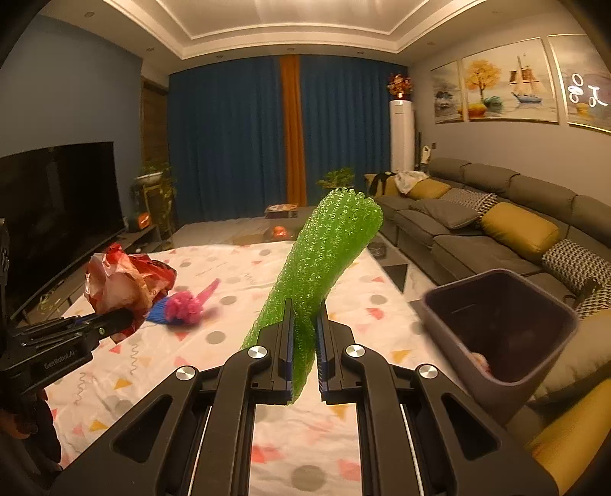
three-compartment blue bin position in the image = three-compartment blue bin not found
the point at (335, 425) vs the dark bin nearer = point at (335, 425)
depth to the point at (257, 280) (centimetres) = 49.6
